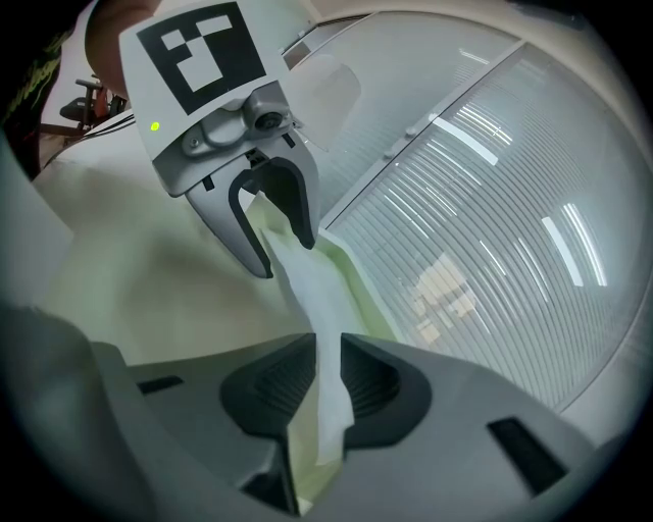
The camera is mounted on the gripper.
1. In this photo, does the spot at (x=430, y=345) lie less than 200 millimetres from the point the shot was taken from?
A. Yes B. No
B.
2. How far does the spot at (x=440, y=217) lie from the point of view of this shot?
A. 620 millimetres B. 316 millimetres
B.
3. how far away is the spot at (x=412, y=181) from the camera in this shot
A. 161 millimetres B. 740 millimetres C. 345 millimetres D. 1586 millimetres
C.
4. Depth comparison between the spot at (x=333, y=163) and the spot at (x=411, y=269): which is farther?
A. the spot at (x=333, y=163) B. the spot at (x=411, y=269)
A.
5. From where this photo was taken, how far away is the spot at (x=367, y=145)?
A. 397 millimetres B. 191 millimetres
A.
